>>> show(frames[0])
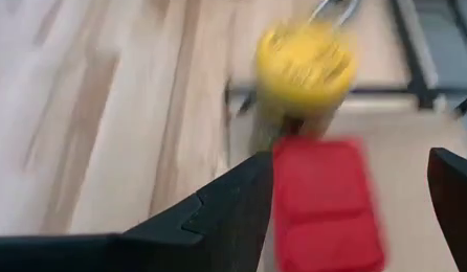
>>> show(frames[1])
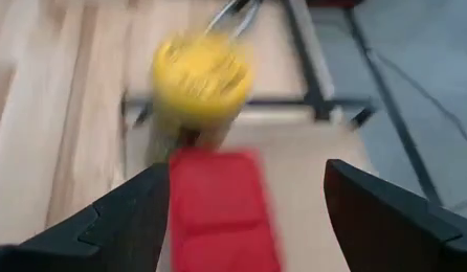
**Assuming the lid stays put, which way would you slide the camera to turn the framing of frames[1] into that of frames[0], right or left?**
Left

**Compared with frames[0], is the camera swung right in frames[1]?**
Yes

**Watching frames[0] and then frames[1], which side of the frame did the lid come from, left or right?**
Right

